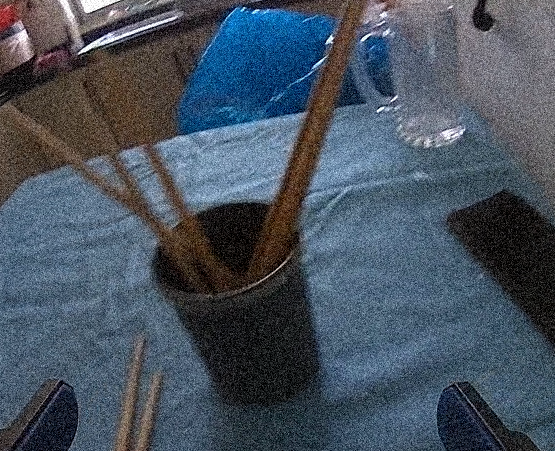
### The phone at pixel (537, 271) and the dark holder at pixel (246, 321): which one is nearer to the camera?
the dark holder

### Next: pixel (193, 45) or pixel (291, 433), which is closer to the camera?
pixel (291, 433)

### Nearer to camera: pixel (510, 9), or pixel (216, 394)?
pixel (216, 394)

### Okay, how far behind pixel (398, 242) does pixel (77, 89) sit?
1126mm

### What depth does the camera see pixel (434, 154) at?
445mm

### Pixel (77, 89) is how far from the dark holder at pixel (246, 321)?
1569mm

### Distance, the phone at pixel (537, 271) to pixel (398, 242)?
117mm

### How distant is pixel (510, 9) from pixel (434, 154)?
304mm

